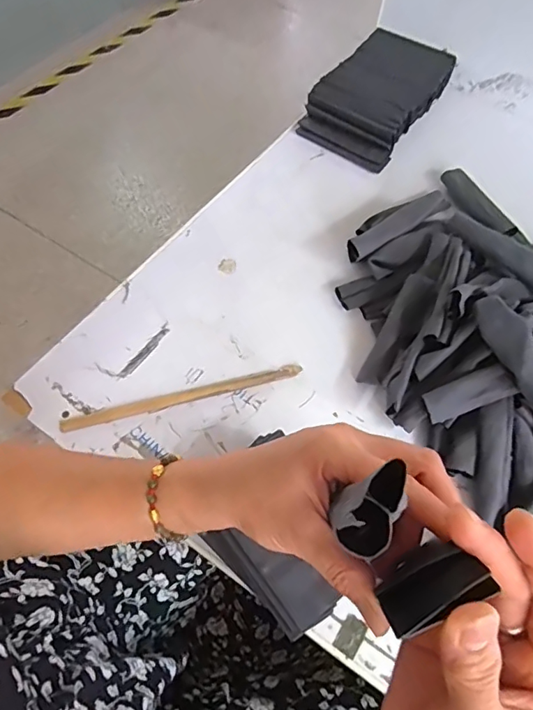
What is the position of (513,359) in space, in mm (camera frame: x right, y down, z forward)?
(246, 5, 504)

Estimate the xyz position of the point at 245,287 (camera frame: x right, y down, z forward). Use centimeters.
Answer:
(-2.7, -8.8, 66.0)

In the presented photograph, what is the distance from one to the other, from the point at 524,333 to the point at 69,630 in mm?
495

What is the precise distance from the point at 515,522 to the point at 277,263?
0.517 meters

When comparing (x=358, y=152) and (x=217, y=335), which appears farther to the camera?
(x=358, y=152)

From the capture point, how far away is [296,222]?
2.316 feet

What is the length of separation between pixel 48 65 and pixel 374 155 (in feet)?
6.531

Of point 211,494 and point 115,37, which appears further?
point 115,37

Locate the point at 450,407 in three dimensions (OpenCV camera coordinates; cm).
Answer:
(19.1, 5.5, 52.4)

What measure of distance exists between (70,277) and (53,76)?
110.6 cm

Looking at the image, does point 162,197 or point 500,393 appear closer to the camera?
point 500,393

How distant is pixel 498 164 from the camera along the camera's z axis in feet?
2.979

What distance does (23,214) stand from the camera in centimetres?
171.5

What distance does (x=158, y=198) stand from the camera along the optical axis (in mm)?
1841

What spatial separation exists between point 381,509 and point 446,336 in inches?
16.53

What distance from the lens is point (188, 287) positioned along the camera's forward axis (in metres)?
0.649

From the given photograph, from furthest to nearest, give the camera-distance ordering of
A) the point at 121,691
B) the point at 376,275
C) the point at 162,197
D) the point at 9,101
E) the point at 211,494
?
the point at 9,101 → the point at 162,197 → the point at 376,275 → the point at 121,691 → the point at 211,494

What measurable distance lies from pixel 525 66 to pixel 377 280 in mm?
528

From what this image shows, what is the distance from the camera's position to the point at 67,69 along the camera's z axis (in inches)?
86.78

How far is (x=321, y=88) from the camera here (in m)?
0.804

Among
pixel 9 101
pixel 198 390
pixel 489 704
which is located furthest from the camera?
pixel 9 101

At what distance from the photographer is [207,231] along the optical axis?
694 mm

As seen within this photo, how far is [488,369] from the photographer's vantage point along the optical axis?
0.525 m
